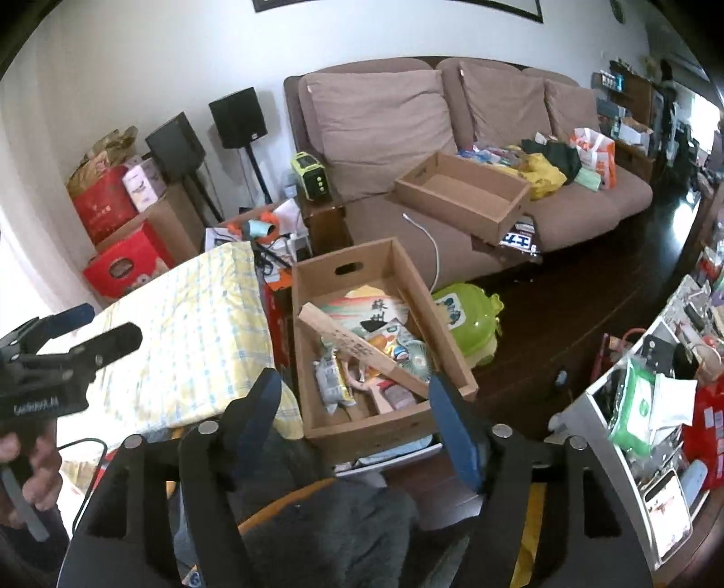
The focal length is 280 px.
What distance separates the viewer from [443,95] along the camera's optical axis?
0.88 metres

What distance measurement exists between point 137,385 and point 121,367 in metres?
0.09

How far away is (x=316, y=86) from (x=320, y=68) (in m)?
0.27

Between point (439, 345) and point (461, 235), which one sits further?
point (461, 235)

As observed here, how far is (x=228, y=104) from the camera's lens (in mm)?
753

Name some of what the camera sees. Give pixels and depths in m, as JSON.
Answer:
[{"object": "painted paper fan", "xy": [362, 308], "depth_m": 0.619}, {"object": "long wooden slat", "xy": [362, 353], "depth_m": 0.431}]

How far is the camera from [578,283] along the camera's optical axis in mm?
996

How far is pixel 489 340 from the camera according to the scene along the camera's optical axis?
0.62 m

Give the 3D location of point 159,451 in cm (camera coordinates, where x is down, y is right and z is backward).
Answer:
(4.7, -6.1, -6.1)

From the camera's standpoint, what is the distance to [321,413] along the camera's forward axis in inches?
16.33

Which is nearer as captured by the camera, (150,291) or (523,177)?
(150,291)

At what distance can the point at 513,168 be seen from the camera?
79.6 cm

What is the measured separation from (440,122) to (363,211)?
50.7 centimetres

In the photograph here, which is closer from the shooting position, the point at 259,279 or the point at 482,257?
the point at 259,279

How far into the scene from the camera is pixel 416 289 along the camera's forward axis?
0.52 meters

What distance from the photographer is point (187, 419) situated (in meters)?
0.29

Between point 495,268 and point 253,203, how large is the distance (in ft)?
3.58

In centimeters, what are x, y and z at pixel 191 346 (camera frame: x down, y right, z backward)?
(7.2, -25.3, -37.4)
